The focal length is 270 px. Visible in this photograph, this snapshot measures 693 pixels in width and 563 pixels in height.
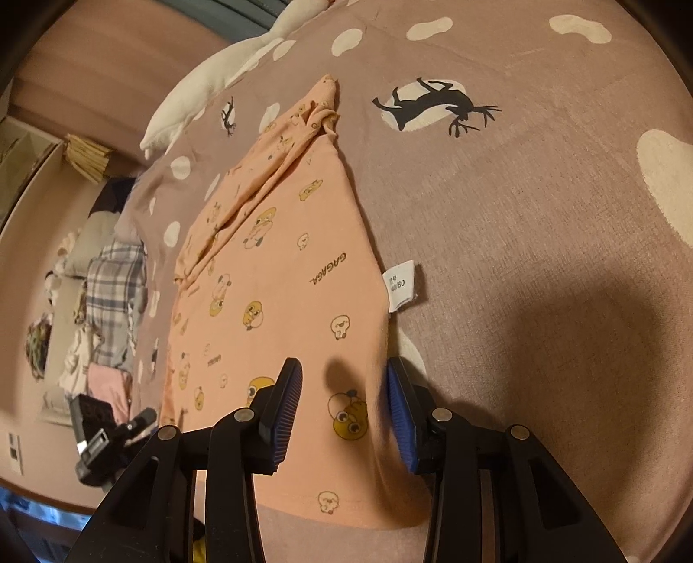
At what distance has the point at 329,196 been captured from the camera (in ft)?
0.56

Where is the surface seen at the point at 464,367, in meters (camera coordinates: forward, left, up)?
(0.091, -0.044, -0.026)

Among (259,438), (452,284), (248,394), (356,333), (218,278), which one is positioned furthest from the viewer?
(218,278)

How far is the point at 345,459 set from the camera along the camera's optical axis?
0.355 ft

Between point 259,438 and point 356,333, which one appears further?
point 356,333

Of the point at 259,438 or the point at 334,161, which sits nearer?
the point at 259,438

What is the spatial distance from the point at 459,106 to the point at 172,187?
70.7 centimetres

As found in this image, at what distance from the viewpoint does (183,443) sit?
63 millimetres

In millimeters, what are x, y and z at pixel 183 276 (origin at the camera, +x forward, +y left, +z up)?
(361, 253, 35)

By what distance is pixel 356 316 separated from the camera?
5.03 inches

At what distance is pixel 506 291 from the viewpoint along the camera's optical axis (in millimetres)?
87

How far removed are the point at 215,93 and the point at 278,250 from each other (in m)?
0.69

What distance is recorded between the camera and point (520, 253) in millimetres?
86

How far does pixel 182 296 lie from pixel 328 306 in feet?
1.04

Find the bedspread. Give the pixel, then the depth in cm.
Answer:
[542, 260], 8.0 cm

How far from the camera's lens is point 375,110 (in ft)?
0.57

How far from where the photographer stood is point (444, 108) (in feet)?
0.42

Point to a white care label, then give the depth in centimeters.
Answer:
(400, 289), 11.5 centimeters

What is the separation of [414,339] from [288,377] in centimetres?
5.4

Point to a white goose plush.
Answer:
[216,73]
